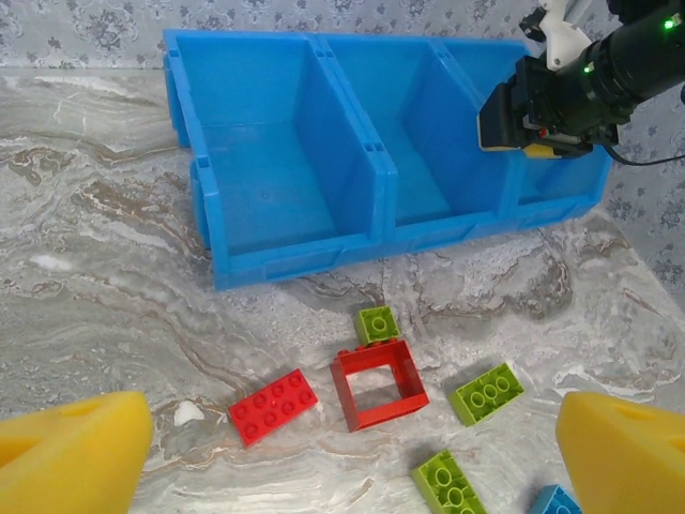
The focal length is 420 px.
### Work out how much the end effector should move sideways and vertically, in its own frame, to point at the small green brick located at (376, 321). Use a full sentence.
To center the small green brick located at (376, 321) on the tool axis, the gripper moves 2.2 cm to the right and 14.9 cm down.

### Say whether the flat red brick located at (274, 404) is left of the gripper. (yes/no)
yes

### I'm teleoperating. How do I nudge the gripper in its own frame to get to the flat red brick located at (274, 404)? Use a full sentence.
Measured from the fingertips in the gripper's frame, the flat red brick located at (274, 404) lies 6.0 cm to the left, 17.1 cm down and 17.5 cm forward.

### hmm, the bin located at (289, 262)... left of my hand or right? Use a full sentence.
Horizontally, the bin located at (289, 262) is offset from the gripper to the left.

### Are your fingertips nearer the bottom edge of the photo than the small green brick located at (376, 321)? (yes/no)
Yes.

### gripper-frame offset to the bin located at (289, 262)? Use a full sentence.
The hand-frame displacement from the fingertips to the bin located at (289, 262) is 5.3 cm to the left, 8.5 cm down and 24.9 cm forward.

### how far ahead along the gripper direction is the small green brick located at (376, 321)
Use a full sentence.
The approach depth from the fingertips to the small green brick located at (376, 321) is about 25.6 cm.

